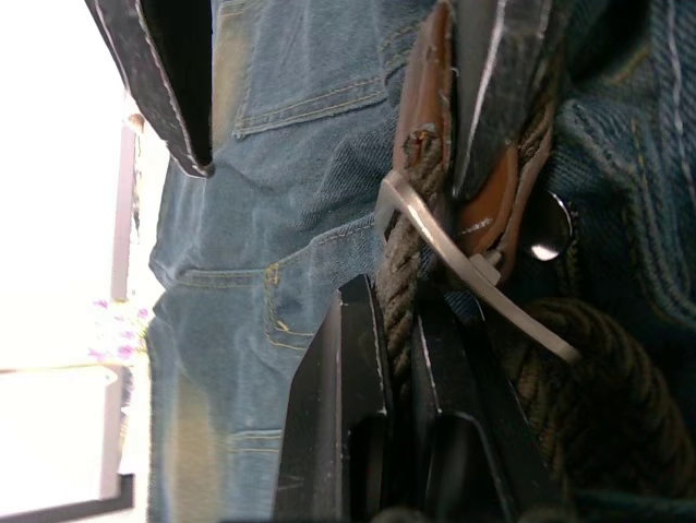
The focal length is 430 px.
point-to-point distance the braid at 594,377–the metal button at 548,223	28 millimetres
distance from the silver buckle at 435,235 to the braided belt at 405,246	7 millimetres
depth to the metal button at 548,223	80 millimetres
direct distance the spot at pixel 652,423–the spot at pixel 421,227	47 millimetres
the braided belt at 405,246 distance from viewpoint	73 millimetres
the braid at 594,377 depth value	69 millimetres
